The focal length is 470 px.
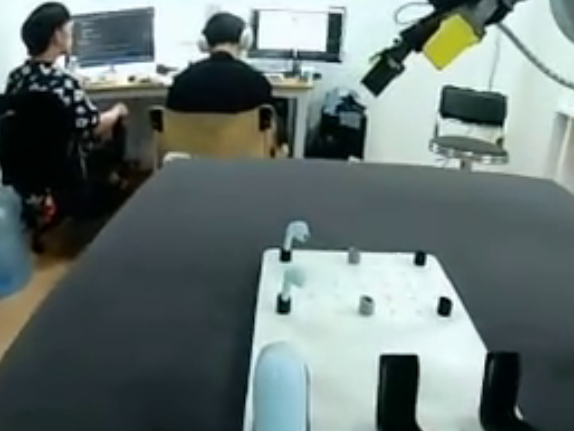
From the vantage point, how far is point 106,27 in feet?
8.220

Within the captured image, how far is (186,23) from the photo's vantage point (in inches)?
107.09

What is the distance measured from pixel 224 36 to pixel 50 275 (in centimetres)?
125.0

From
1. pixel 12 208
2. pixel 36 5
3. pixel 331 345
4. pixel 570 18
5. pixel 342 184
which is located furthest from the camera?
pixel 36 5

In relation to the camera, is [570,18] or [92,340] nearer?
[92,340]

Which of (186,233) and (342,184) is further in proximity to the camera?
(342,184)

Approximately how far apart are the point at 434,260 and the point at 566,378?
6.90 inches

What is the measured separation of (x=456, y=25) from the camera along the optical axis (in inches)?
11.90

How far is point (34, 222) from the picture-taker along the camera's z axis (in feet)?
6.409

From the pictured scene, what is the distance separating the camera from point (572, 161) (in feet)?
8.415

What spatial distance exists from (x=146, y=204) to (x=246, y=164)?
214 mm

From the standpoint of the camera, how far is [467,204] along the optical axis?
599 mm

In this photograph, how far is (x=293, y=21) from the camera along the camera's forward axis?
102.49 inches

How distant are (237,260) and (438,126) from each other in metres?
1.950

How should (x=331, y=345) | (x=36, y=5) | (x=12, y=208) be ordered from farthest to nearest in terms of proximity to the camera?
(x=36, y=5) > (x=12, y=208) > (x=331, y=345)

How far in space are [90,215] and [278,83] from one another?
1.085 m

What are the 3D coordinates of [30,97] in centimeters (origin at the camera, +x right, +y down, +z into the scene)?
(-105.1, -51.3, 168.2)

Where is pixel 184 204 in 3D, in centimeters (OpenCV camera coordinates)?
(-12.5, -1.6, 56.4)

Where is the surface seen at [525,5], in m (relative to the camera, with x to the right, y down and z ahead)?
(1.413, -1.373, 2.459)

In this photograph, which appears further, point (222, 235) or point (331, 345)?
point (222, 235)

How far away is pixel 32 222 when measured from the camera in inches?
76.90

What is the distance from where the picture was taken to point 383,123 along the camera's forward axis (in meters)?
2.884

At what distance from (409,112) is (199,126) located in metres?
1.640
